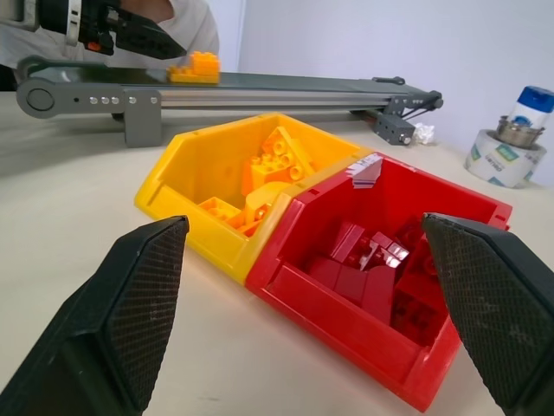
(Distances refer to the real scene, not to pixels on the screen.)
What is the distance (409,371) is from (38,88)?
399 mm

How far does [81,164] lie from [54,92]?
76mm

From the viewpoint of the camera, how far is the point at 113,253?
0.074m

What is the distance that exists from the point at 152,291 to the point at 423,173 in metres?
0.271

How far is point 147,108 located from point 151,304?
37.4 cm

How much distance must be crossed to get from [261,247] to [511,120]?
1.597ft

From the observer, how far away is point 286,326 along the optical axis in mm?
225

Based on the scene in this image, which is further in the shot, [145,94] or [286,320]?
[145,94]

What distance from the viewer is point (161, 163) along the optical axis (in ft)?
0.861

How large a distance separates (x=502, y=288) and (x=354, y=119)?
0.649m

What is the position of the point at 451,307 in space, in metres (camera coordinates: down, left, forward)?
(0.026, -0.046, 0.087)

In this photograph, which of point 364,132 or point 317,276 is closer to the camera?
point 317,276

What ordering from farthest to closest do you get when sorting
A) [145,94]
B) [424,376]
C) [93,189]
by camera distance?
[145,94], [93,189], [424,376]

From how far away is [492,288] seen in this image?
2.77 inches

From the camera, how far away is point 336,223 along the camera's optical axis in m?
0.256

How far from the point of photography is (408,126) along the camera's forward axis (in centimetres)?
59.6

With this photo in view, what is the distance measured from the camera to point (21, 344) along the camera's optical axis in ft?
0.602

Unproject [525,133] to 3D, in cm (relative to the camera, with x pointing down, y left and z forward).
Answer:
(-10.5, -36.7, 49.2)

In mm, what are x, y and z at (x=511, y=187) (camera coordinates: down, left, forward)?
(-26, -364, 517)

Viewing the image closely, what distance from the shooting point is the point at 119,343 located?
0.061 metres

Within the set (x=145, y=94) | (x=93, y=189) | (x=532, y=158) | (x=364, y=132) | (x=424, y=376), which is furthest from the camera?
(x=364, y=132)

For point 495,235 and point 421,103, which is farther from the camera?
point 421,103

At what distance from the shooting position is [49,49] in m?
0.655
